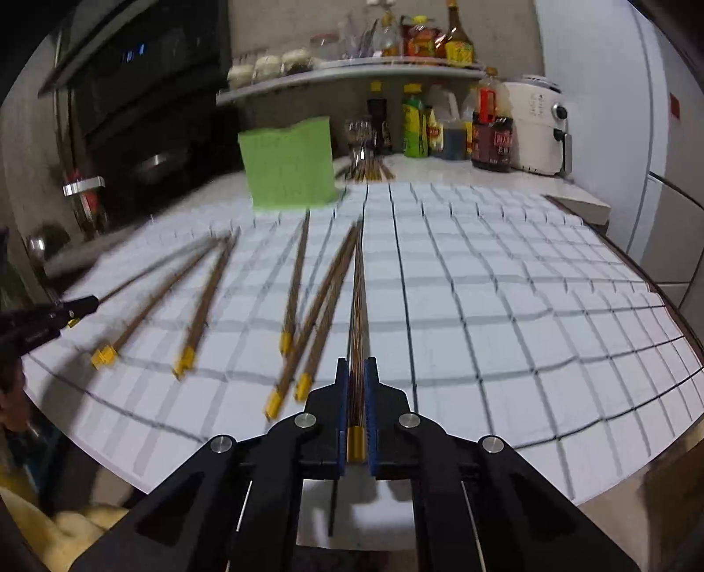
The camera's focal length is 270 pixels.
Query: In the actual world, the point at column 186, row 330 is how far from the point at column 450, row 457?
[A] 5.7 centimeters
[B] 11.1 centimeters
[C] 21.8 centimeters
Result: [C]
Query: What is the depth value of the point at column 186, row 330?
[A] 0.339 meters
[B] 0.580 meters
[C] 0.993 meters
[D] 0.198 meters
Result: [D]
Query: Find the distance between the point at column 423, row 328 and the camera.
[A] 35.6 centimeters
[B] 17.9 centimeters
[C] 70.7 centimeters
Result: [B]
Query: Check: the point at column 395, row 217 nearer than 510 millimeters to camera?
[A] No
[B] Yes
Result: [B]
